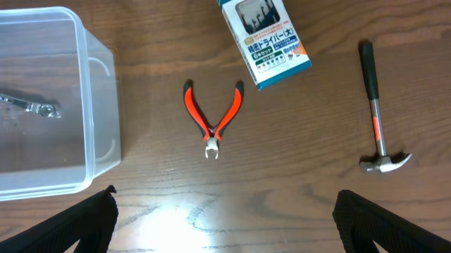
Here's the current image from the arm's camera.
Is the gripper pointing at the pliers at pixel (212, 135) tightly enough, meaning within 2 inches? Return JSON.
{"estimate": false}
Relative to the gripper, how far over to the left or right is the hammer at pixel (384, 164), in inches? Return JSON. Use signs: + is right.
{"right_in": 8.6}
